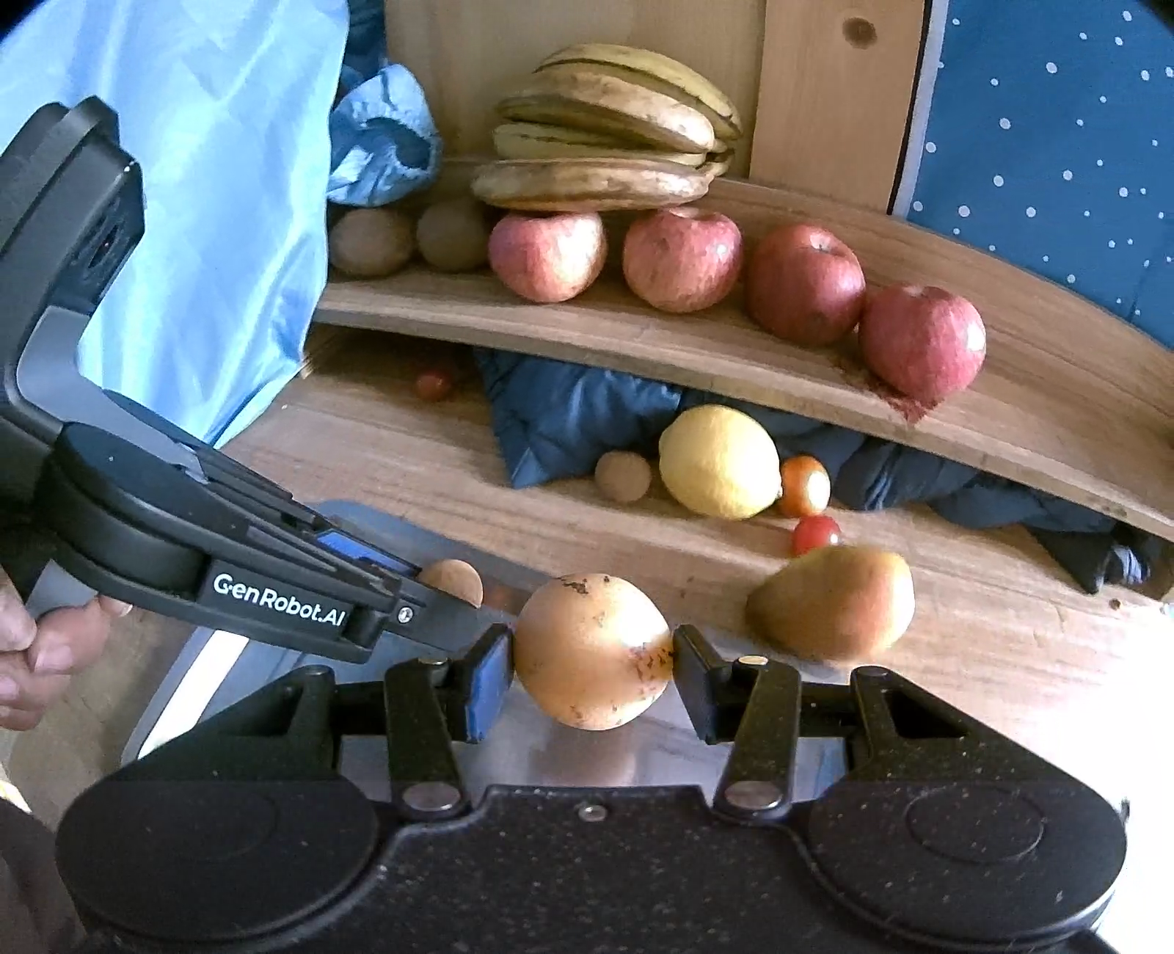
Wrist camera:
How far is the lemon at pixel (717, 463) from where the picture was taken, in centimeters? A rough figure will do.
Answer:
25 centimeters
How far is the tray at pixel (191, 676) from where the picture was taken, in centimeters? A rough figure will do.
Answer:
20 centimeters
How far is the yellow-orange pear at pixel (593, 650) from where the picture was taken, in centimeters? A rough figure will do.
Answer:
13 centimeters
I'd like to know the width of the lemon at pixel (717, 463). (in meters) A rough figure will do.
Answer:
0.06 meters
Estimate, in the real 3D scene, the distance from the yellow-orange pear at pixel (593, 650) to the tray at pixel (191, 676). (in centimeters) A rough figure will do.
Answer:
21 centimeters
